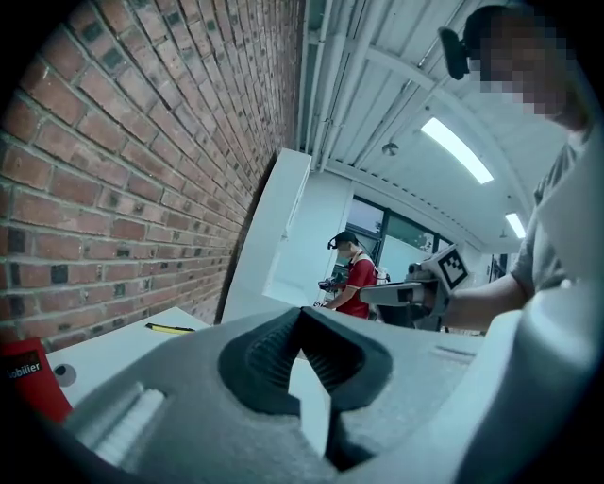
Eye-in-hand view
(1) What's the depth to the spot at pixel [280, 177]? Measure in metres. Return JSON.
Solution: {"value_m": 1.05}
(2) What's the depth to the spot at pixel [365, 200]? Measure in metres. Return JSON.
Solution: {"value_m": 2.81}
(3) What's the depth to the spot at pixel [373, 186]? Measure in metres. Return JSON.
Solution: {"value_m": 2.39}
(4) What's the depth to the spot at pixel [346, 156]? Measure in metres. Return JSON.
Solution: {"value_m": 2.19}
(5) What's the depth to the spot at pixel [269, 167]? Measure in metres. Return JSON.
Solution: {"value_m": 1.14}
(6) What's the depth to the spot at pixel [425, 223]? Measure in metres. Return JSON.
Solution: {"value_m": 2.78}
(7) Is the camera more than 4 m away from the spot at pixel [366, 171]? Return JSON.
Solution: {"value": false}
